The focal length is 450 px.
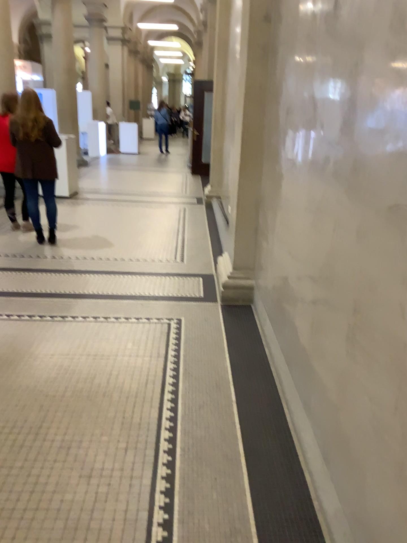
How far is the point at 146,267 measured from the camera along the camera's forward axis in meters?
4.52

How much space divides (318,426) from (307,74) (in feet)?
5.19

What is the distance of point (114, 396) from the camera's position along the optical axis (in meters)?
2.51

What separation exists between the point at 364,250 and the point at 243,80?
2342 millimetres

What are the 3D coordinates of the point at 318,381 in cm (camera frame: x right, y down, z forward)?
(47, 46, 186)

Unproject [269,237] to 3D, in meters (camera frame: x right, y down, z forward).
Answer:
(0.41, -0.21, 2.89)

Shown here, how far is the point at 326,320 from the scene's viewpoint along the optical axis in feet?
5.84

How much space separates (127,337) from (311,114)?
6.38ft

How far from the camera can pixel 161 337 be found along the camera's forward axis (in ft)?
10.6

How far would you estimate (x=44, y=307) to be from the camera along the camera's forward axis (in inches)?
142

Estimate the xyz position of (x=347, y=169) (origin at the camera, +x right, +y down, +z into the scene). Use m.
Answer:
(0.50, -0.35, 1.58)

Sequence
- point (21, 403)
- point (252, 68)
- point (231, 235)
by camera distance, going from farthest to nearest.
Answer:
1. point (231, 235)
2. point (252, 68)
3. point (21, 403)

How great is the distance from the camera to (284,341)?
2.48 meters

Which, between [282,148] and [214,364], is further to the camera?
[214,364]

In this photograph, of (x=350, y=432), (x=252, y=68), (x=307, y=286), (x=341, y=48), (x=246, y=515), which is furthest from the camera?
(x=252, y=68)

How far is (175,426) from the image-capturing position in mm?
2312

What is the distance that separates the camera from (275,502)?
1.88m

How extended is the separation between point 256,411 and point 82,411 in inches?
36.3

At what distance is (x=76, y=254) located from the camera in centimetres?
485

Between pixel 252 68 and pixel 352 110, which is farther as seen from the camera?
pixel 252 68

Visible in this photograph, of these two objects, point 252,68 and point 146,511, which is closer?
point 146,511

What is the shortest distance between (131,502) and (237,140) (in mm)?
2604

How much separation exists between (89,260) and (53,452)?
278cm
